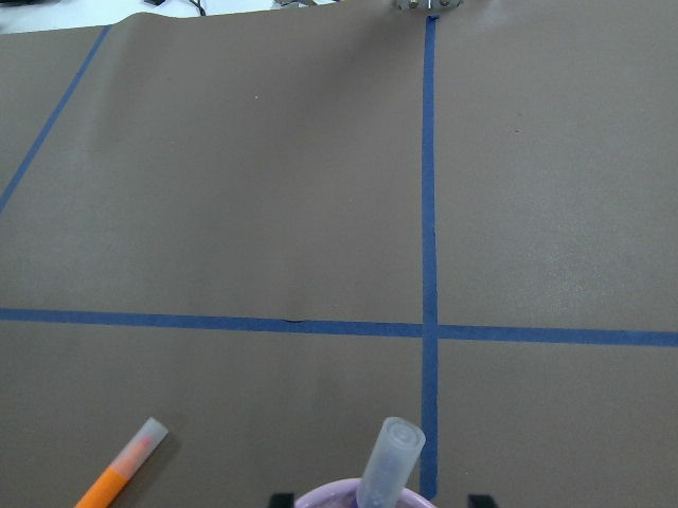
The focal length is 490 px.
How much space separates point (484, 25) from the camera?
500 mm

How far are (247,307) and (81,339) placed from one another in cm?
13.0

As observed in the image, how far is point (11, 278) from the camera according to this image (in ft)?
1.35

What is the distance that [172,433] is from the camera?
320 mm

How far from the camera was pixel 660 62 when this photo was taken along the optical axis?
0.44m

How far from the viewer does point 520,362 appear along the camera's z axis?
0.31 m

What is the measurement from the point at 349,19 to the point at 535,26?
19.6 cm

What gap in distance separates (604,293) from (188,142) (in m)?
0.38

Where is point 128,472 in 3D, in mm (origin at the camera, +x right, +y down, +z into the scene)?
(-130, 136, 301)

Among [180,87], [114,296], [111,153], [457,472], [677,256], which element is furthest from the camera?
[180,87]

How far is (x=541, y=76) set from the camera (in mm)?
449

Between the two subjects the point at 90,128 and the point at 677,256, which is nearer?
the point at 677,256

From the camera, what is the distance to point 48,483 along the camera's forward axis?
314mm

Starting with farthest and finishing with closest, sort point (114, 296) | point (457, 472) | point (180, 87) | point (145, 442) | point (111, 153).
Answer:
point (180, 87), point (111, 153), point (114, 296), point (145, 442), point (457, 472)

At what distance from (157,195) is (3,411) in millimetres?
204

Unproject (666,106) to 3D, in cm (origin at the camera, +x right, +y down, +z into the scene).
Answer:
(27.4, -12.2, 40.7)

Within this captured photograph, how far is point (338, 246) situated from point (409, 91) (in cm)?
18.3

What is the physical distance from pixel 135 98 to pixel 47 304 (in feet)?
0.80

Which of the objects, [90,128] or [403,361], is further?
[90,128]

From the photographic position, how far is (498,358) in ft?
1.03

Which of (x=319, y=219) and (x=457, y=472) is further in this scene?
(x=319, y=219)

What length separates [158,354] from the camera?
354 millimetres

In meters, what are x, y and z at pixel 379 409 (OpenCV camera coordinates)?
(0.026, 0.099, 0.309)
